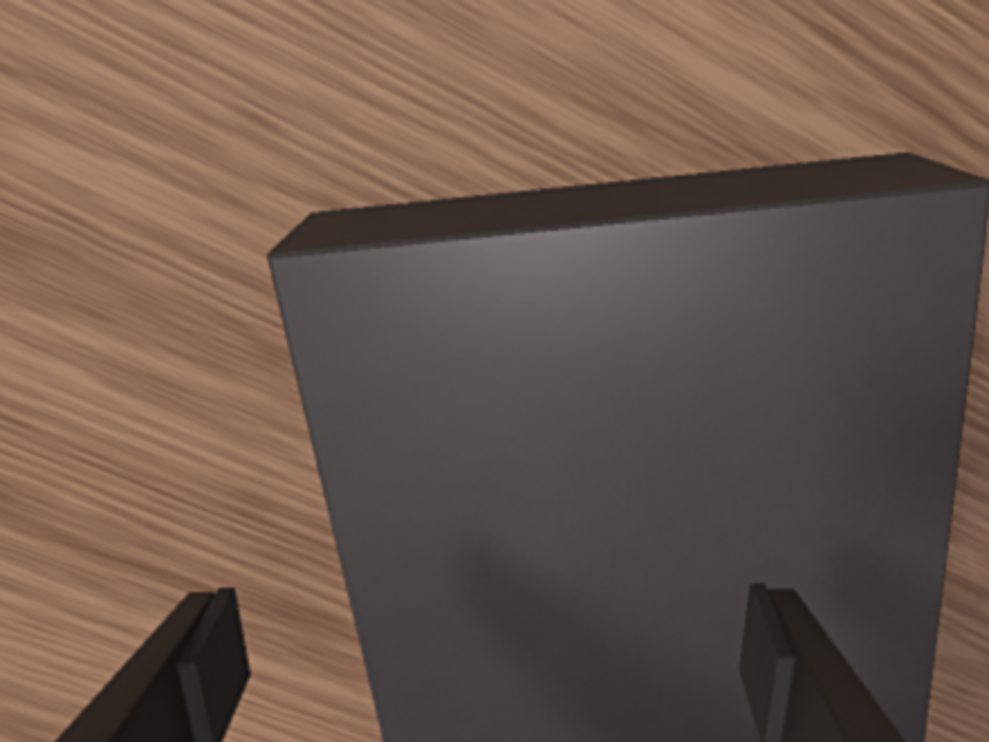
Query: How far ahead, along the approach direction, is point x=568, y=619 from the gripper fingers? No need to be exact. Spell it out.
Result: Five centimetres
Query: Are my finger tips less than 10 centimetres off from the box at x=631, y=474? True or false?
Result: True
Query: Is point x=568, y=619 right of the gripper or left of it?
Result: Right
